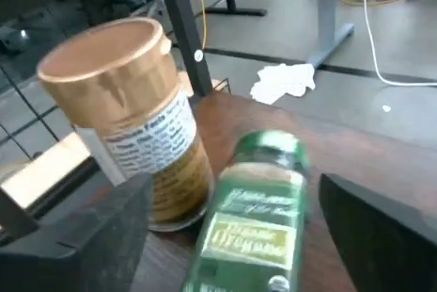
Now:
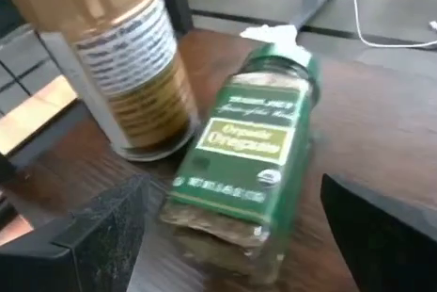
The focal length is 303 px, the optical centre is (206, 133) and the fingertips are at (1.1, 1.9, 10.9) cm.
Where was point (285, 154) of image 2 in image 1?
[290, 257]
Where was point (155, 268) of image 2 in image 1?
out of view
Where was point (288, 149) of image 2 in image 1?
[292, 250]
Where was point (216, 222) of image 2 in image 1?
out of view
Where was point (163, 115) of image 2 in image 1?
[183, 192]
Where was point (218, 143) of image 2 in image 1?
[224, 244]
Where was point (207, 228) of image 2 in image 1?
out of view
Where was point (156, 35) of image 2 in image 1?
[178, 124]
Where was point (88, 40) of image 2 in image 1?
[117, 135]
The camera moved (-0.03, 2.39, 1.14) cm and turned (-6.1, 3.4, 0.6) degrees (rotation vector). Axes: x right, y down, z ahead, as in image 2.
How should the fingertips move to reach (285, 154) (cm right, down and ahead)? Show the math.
Match in image 1: (290, 257)
Lens distortion: small
Without the rotation = (290, 257) rotated by (6.1, -3.4, -0.6) degrees = (269, 219)
Shift in y = 219 - 154 = 65 px
Pixels from centre = 219 - 133 = 86 px
Depth = (focal length · move down - pixels from centre · move ahead) / shift = (303 · 2.39 - 86 · 1.14) / 65 = (724.17 - 98.04) / 65 = 626.13 / 65 = 9.6 cm
Right of the camera = (x - centre x) · depth / focal length = (285 - 206) · 9.6 / 303 = 2.5 cm
Down from the camera = (y - centre y) · depth / focal length = (154 - 133) · 9.6 / 303 = 0.7 cm
Offset = (right, down, depth) - fingertips = (2.5, 0.7, 9.6) - (1.1, 1.9, 10.9) = (1.4, -1.2, -1.3) cm
Between the fingers? maybe
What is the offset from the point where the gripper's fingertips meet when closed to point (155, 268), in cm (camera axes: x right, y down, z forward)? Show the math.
Match in image 1: out of view, so can't triangulate
Depth ≈ 13.7 cm
Right of the camera = (x - centre x) · depth / focal length = (155 - 206) · 13.7 / 303 = -2.3 cm
Down from the camera = (y - centre y) · depth / focal length = (268 - 133) · 13.7 / 303 = 6.1 cm
Offset = (right, down, depth) - fingertips = (-2.3, 6.1, 13.7) - (1.1, 1.9, 10.9) = (-3.4, 4.2, 2.8) cm
Between the fingers? no
